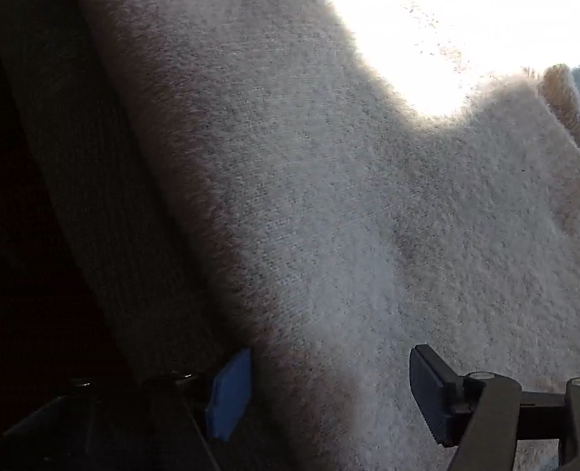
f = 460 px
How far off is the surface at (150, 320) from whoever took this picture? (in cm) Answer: 20.8
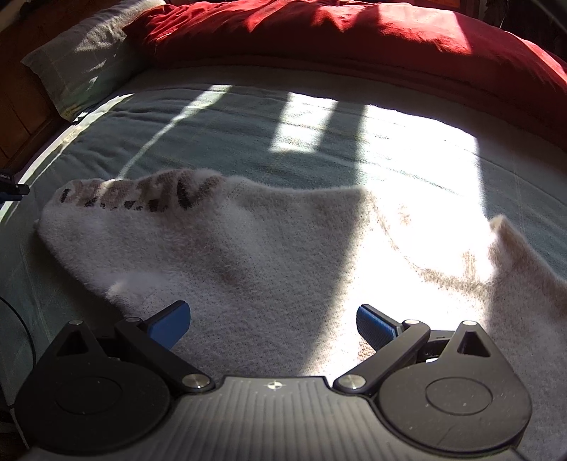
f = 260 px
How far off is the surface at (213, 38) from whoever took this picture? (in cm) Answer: 52.9
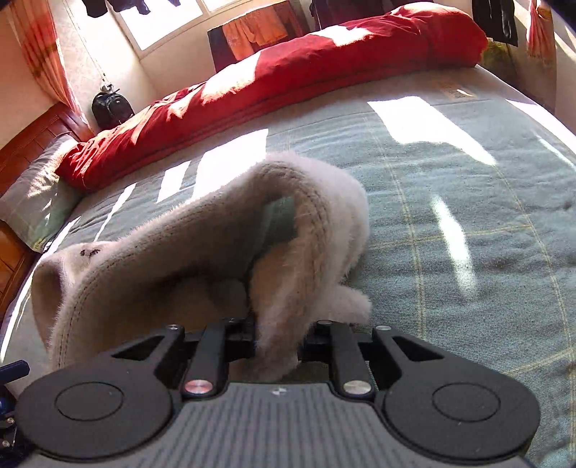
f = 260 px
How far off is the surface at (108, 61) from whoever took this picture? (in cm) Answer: 150.7
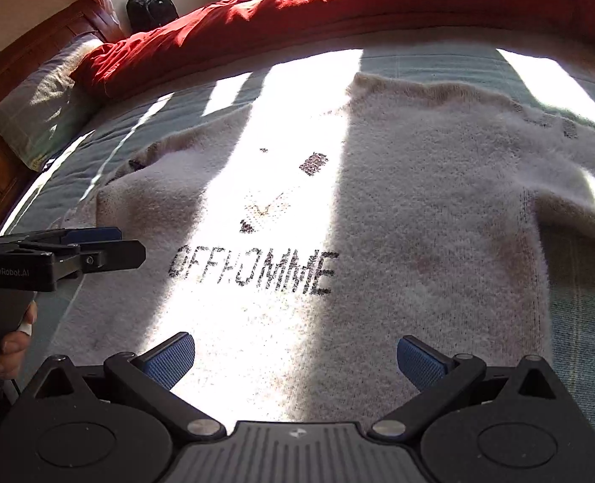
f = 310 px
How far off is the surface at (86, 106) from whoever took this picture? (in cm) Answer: 96.6
